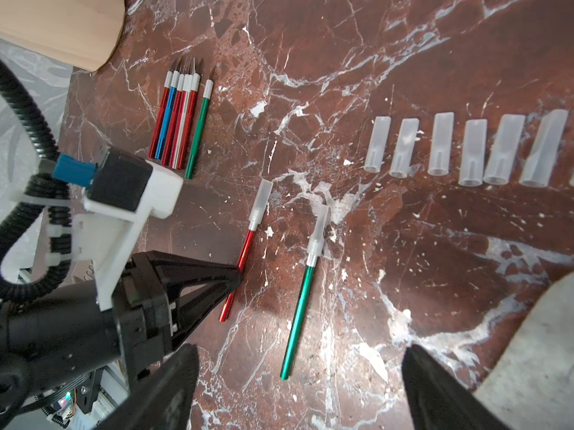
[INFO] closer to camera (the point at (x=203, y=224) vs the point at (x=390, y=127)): The point at (x=390, y=127).
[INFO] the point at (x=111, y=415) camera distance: 0.065 m.
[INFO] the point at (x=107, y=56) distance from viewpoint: 0.448 m.
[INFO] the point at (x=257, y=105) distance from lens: 0.263 m.
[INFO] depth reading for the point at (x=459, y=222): 0.158 m.
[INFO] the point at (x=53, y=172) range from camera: 0.136 m.
